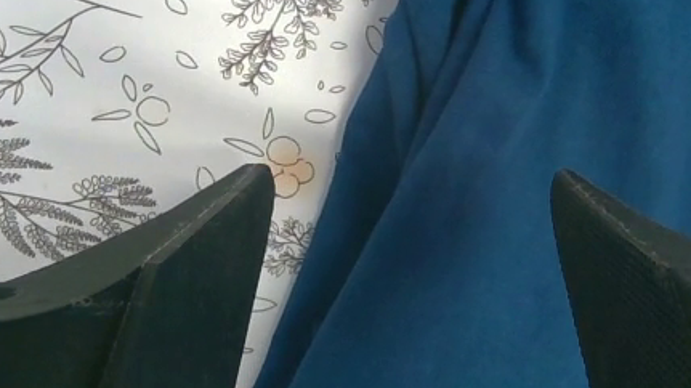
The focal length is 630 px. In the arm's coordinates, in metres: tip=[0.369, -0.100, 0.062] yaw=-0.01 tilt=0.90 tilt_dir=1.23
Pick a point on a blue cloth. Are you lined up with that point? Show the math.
Blue cloth: pixel (561, 37)
Where the gripper would land if lowered straight down: (363, 164)
Gap right in the picture ≈ 0.048 m
Gap up in the picture ≈ 0.036 m
Picture right, in the arm's axes = (cos(yaw), sin(yaw)) = (cos(-0.01), sin(-0.01)) = (1.000, -0.010)
Picture up, in the arm's axes = (-sin(yaw), cos(yaw)) = (0.010, 1.000)
Move = gap right · picture right + gap up · picture up = 0.048 · (1.000, -0.010) + 0.036 · (0.010, 1.000) = (0.048, 0.036) m
Target = tip + move = (0.369, -0.100) + (0.048, 0.036) = (0.417, -0.064) m
Length of the move = √(0.048² + 0.036²) = 0.060 m
Lined up (within 0.02 m)? 0.060 ≥ 0.02, so no
